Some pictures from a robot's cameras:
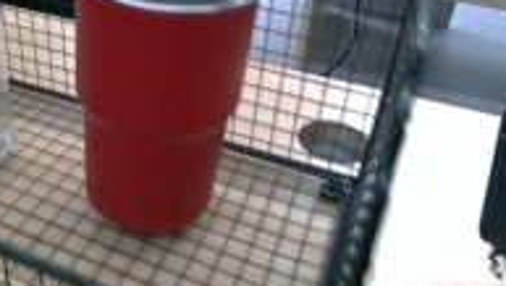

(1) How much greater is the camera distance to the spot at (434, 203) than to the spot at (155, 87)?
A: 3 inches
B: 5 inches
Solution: B
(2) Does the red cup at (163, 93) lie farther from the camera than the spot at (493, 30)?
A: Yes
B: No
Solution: B
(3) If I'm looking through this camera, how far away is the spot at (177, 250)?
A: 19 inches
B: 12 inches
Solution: B
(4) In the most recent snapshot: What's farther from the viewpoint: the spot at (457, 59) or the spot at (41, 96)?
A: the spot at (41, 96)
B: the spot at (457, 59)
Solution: B
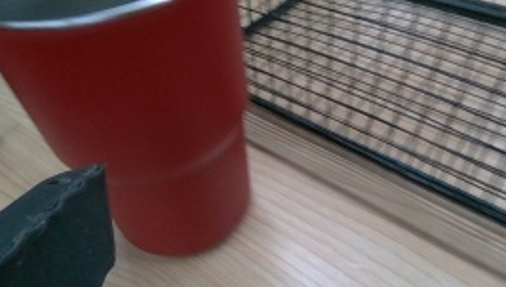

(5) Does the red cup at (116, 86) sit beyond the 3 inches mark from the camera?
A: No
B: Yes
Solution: B
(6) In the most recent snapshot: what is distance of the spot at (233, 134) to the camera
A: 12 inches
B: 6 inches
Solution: B
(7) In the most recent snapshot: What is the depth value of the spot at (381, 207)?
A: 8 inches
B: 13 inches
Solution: A
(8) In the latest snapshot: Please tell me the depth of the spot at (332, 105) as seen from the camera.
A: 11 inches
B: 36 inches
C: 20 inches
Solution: A
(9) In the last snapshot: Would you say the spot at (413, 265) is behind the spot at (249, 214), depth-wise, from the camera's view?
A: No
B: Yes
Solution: A
